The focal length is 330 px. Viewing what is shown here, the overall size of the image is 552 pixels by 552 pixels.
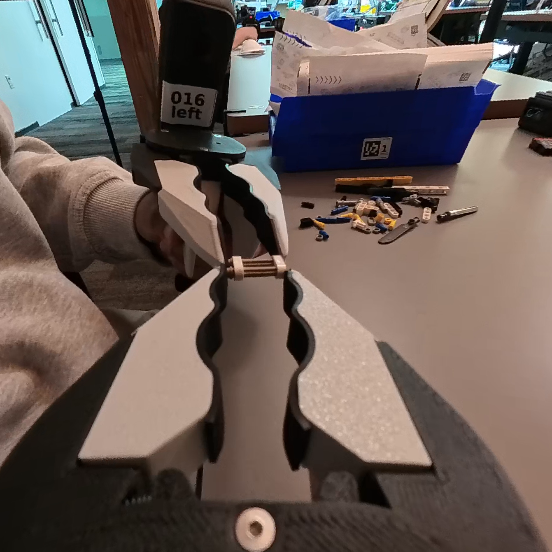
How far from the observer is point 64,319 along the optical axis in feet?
0.611

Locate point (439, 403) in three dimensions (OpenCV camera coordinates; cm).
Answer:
(3.6, 2.9, 7.5)

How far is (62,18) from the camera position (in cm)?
442.4

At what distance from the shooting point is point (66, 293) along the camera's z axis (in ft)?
0.651

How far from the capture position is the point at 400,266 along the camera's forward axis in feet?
1.070

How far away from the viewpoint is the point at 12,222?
195 mm

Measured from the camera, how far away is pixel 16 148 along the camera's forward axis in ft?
0.983

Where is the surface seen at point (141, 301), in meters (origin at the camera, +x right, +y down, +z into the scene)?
(-0.574, 0.110, 1.359)

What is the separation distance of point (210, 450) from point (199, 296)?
0.051 meters

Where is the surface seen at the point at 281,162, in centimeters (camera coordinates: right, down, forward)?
(0.5, -18.2, 55.9)

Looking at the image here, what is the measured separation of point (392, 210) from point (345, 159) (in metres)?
0.148

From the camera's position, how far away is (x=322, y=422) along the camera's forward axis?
6.9 centimetres

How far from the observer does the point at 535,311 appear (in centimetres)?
27.5

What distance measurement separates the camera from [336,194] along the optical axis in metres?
0.459
